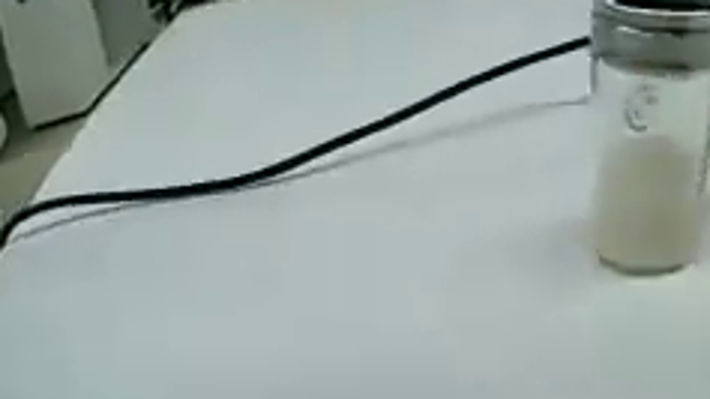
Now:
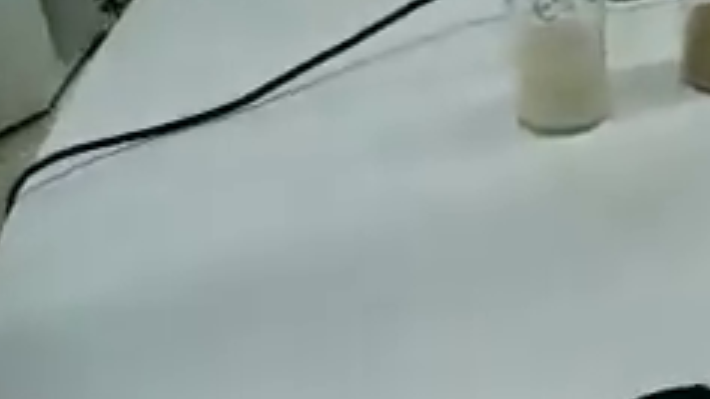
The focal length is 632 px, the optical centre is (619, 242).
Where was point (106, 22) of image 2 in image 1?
[154, 32]
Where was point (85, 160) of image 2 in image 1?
[89, 213]
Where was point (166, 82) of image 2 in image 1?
[192, 129]
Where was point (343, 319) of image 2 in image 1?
out of view
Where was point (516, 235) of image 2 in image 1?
out of view
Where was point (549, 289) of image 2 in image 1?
out of view
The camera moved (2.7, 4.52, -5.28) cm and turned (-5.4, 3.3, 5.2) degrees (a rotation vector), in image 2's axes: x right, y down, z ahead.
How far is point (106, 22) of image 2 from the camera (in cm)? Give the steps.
Same point in image 1: (154, 32)
Lens distortion: too large to triangulate
Estimated depth ≈ 266.7 cm
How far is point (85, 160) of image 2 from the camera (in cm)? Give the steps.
Same point in image 1: (89, 213)
Lens distortion: too large to triangulate
Estimated depth ≈ 34.7 cm
